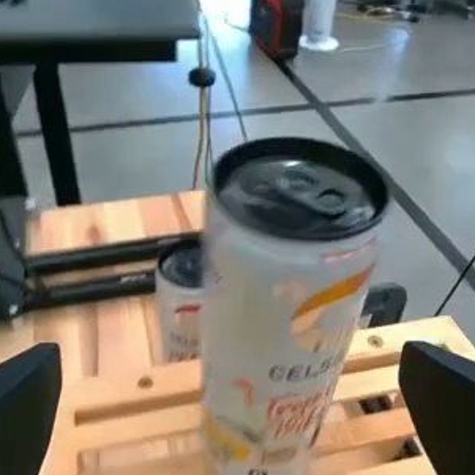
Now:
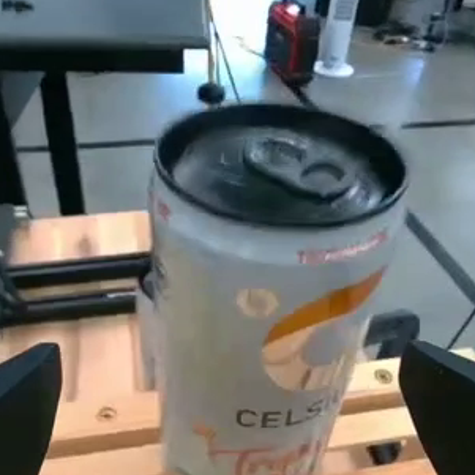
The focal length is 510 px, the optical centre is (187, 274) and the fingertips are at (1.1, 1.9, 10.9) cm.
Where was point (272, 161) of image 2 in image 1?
[295, 189]
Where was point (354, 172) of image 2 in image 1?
[352, 194]
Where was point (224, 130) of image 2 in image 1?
[256, 161]
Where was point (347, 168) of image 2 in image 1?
[347, 191]
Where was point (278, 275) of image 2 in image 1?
[302, 272]
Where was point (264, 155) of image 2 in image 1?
[289, 184]
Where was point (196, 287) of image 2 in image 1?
[243, 282]
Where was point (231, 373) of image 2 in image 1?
[267, 341]
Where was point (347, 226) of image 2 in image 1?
[350, 237]
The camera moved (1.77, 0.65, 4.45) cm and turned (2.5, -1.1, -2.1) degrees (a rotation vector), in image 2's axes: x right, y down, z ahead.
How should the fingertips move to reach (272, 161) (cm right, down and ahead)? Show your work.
In image 1: (295, 189)
Lens distortion: small
With the camera's turn undone = (295, 189) rotated by (-2.5, 1.1, 2.1) degrees = (307, 216)
Disparity in y = 216 - 161 = 55 px
Pixels from centre = 216 - 274 = -58 px
Depth = (focal length * move down - pixels from centre * move ahead) / disparity = (510 * 0.65 - (-58) * 4.45) / 55 = (331.5 - (-258.1)) / 55 = 589.6 / 55 = 10.7 cm
Right of the camera = (x - centre x) * depth / focal length = (272 - 187) * 10.7 / 510 = 1.8 cm
Down from the camera = (y - centre y) * depth / focal length = (161 - 274) * 10.7 / 510 = -2.4 cm
Offset = (right, down, depth) - fingertips = (1.8, -2.4, 10.7) - (1.1, 1.9, 10.9) = (0.7, -4.3, -0.2) cm
Would closing now pinch that exact spot? no
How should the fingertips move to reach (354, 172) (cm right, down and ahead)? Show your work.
In image 1: (352, 194)
Lens distortion: small
With the camera's turn undone = (352, 194) rotated by (-2.5, 1.1, 2.1) degrees = (364, 222)
Disparity in y = 222 - 172 = 50 px
Pixels from centre = 222 - 274 = -52 px
Depth = (focal length * move down - pixels from centre * move ahead) / disparity = (510 * 0.65 - (-52) * 4.45) / 50 = (331.5 - (-231.4)) / 50 = 562.9 / 50 = 11.3 cm
Right of the camera = (x - centre x) * depth / focal length = (354 - 187) * 11.3 / 510 = 3.7 cm
Down from the camera = (y - centre y) * depth / focal length = (172 - 274) * 11.3 / 510 = -2.3 cm
Offset = (right, down, depth) - fingertips = (3.7, -2.3, 11.3) - (1.1, 1.9, 10.9) = (2.6, -4.2, 0.4) cm
Would closing now pinch that exact spot? no
